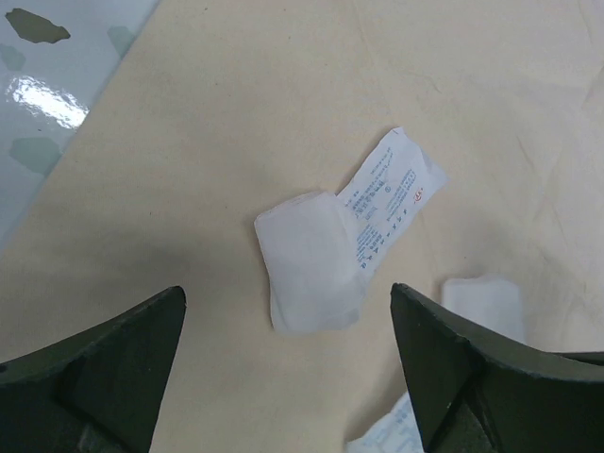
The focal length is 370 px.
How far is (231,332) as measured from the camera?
18.9 centimetres

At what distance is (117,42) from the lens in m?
0.15

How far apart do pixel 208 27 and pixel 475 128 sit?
7.43 inches

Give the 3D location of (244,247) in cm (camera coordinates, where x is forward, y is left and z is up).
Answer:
(18.8, 3.2, -0.9)

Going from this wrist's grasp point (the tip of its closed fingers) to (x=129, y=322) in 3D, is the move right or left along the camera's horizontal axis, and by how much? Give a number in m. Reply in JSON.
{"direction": "left", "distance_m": 0.042}

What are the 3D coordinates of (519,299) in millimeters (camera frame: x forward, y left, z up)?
(307, -178, -59)

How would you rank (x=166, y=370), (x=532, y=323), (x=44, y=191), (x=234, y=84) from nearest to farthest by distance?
(x=166, y=370)
(x=44, y=191)
(x=234, y=84)
(x=532, y=323)

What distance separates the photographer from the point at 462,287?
0.888 ft

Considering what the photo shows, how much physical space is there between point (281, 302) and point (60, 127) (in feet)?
0.41

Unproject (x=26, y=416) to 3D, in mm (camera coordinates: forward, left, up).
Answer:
(63, 48, -32)

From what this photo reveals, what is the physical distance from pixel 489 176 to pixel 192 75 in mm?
216

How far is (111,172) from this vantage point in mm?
157

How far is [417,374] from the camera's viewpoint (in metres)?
0.12

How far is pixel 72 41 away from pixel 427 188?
0.20 meters

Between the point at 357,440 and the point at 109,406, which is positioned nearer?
the point at 109,406

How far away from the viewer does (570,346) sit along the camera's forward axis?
0.36 metres

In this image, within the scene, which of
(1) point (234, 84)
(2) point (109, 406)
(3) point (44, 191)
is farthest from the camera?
(1) point (234, 84)

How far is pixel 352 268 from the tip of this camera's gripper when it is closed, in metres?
0.06

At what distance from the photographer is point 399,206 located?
0.23 m

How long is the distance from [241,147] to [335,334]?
0.391 ft

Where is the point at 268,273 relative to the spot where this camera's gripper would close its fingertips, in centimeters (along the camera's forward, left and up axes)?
(4.2, 1.2, 0.2)

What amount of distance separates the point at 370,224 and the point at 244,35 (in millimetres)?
119

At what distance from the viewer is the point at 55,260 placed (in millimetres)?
151

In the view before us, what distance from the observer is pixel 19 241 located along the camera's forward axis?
0.474ft

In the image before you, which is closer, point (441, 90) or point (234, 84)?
point (234, 84)

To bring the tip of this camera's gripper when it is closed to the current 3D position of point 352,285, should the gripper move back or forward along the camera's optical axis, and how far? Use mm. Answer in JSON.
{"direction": "forward", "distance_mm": 53}

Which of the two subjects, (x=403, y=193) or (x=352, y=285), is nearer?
(x=352, y=285)
